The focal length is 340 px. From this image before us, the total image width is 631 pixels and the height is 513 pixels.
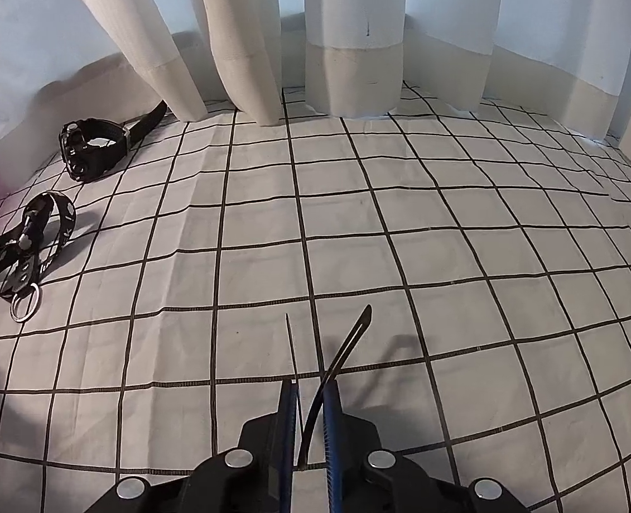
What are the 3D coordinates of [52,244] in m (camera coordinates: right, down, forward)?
(-0.201, -0.018, 0.209)

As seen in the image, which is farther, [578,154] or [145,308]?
[578,154]

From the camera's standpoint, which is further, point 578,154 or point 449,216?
point 578,154

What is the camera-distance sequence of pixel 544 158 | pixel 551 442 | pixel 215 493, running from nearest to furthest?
pixel 215 493
pixel 551 442
pixel 544 158

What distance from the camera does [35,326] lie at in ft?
0.522

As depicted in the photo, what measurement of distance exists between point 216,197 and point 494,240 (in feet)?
0.585

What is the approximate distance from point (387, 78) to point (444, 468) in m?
0.288

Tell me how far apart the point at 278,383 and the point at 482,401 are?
9.0 cm

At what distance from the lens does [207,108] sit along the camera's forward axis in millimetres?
329

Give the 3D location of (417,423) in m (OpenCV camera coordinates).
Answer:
(0.042, 0.067, 0.124)

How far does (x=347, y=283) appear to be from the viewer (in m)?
0.171

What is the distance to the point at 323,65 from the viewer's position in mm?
257

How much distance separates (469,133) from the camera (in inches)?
11.17

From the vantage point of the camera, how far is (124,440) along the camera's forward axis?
0.117 metres

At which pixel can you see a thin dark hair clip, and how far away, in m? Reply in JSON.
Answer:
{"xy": [333, 363], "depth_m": 0.142}

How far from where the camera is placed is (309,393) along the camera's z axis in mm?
134

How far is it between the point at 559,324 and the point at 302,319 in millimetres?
140

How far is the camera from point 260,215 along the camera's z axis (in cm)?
20.7
